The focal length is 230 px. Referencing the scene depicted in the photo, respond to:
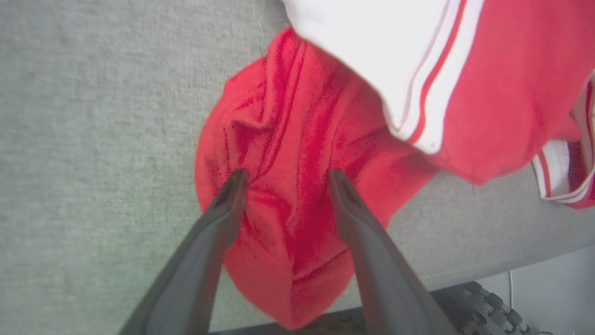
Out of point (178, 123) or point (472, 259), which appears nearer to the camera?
point (178, 123)

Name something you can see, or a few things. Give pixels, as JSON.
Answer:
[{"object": "garment", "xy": [298, 139]}]

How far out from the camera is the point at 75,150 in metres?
0.092

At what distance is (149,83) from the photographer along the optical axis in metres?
0.098

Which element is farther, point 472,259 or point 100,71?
point 472,259

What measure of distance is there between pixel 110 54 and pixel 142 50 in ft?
0.043

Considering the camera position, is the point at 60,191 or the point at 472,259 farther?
the point at 472,259

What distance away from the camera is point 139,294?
0.323 ft

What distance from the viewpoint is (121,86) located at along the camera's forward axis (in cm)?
9.5

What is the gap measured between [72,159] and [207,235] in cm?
7.3

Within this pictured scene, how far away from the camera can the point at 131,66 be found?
96mm

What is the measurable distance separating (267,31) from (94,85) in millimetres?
80

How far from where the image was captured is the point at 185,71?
102 millimetres

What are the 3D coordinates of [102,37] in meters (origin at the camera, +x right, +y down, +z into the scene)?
(-0.083, -0.053, 0.094)

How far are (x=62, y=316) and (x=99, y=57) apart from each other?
112 mm

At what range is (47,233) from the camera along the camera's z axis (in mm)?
90

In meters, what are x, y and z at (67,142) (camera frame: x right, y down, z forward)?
(-0.095, -0.007, 0.091)

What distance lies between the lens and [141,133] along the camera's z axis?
97 millimetres
